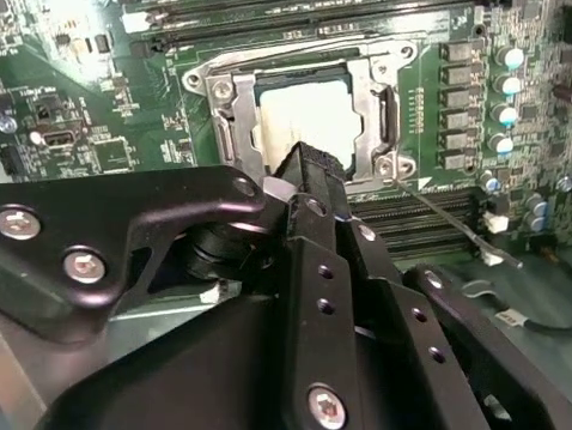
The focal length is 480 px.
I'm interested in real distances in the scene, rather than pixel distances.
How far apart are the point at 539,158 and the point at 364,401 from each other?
0.672 ft

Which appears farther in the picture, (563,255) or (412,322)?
(563,255)

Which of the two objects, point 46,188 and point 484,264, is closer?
point 46,188

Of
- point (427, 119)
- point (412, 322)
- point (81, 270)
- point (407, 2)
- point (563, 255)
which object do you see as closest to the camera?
point (81, 270)

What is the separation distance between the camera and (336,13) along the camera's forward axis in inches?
7.74

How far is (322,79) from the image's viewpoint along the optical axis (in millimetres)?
207

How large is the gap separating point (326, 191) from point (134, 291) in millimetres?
69

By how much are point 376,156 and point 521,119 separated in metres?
0.072

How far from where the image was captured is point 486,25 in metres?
0.205

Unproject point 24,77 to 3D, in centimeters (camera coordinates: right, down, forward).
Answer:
(-11.6, -6.1, 20.4)

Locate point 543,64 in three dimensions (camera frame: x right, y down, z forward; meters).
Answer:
(0.118, -0.069, 0.215)

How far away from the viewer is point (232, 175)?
117mm

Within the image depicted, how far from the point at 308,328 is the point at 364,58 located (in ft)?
0.512

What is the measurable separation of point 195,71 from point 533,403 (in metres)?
0.174

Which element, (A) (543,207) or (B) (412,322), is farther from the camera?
(A) (543,207)

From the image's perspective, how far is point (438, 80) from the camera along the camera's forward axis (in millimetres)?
215

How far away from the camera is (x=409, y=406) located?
0.080m

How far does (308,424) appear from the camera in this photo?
0.062 meters

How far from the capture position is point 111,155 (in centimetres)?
22.5

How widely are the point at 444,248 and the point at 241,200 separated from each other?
0.181 m

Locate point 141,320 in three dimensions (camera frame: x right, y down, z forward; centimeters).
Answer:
(-8.1, 5.9, 26.7)

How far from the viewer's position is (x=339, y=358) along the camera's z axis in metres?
0.075

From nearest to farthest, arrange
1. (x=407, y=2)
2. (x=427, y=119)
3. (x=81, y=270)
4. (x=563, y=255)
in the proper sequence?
(x=81, y=270) → (x=407, y=2) → (x=427, y=119) → (x=563, y=255)
